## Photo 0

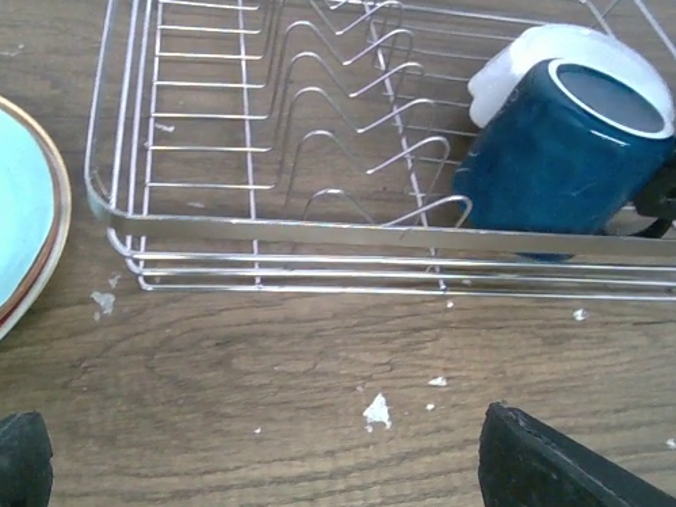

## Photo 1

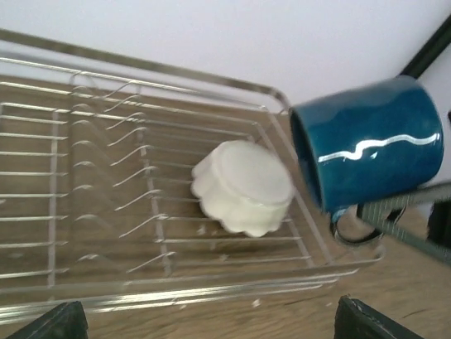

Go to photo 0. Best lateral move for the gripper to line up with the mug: right.
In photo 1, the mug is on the right.
